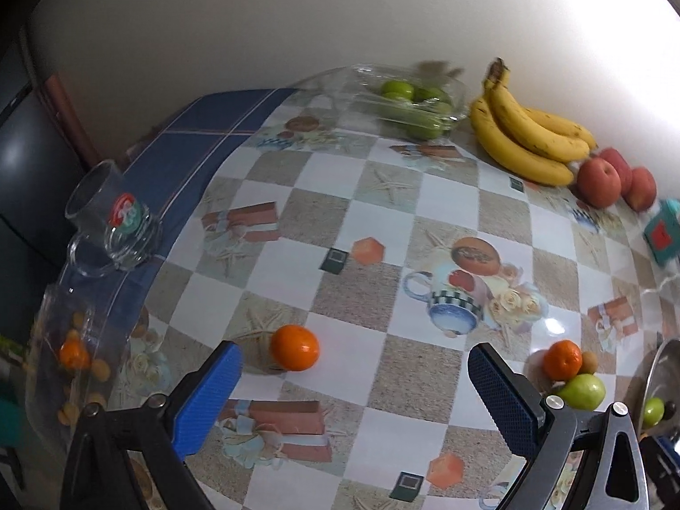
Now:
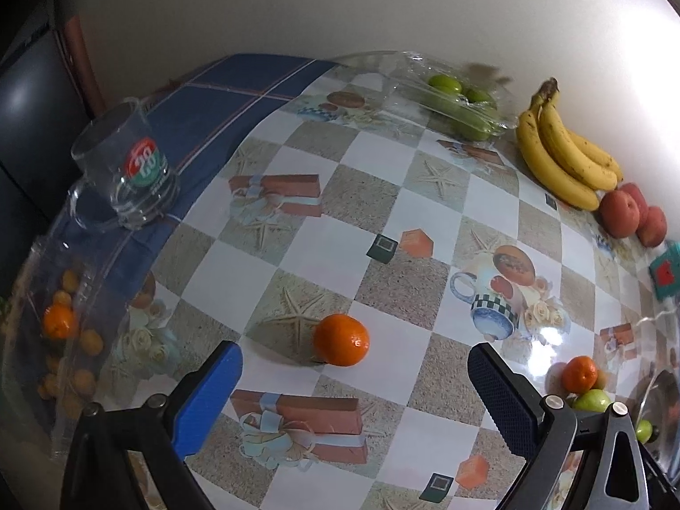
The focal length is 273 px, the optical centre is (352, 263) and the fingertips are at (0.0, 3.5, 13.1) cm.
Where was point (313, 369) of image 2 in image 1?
[278, 376]
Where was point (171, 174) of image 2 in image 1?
[153, 219]
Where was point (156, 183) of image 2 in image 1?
[140, 230]
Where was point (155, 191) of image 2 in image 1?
[140, 236]
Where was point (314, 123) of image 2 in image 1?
[271, 153]
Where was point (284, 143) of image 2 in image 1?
[245, 177]
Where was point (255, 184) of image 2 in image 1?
[223, 218]
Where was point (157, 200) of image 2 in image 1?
[144, 243]
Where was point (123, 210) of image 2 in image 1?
[118, 255]
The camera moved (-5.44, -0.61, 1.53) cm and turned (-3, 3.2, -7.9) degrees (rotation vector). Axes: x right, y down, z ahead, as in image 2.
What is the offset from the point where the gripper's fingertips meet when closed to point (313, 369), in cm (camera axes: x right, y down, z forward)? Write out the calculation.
Same point in image 1: (278, 376)
Lens distortion: too large to triangulate
Depth ~ 18.5 cm
Right of the camera ~ -2.9 cm
Down from the camera ~ 7.6 cm
Offset = (right, down, depth) - fingertips = (-2.9, 7.6, 18.5) - (0.0, 3.5, 13.1) = (-2.9, 4.1, 5.4) cm
Would closing now pinch that exact spot? no
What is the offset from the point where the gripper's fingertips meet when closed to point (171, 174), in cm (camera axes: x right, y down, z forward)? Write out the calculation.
Same point in image 1: (153, 219)
Lens distortion: too large to triangulate
Depth ~ 23.4 cm
Right of the camera ~ -19.4 cm
Down from the camera ~ -9.6 cm
Offset = (right, down, depth) - fingertips = (-19.4, -9.6, 23.4) - (0.0, 3.5, 13.1) = (-19.4, -13.1, 10.3) cm
Would closing now pinch that exact spot? no
